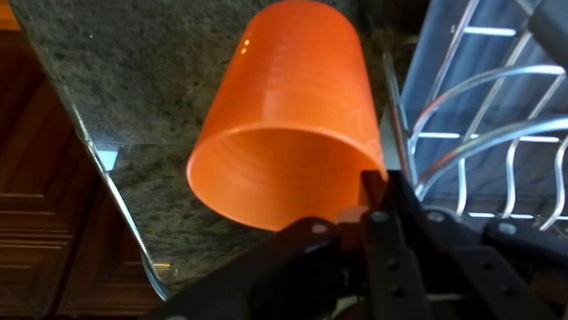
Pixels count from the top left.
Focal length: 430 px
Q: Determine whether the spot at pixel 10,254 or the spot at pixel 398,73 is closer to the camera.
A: The spot at pixel 398,73.
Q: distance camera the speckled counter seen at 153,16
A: 9.8 inches.
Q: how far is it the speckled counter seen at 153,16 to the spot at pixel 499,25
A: 7.3 inches.
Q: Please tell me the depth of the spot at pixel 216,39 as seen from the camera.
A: 10.2 inches.
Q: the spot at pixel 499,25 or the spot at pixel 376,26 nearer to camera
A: The spot at pixel 499,25.
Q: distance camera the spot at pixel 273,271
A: 4.0 inches.
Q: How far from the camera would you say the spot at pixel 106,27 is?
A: 10.1 inches.
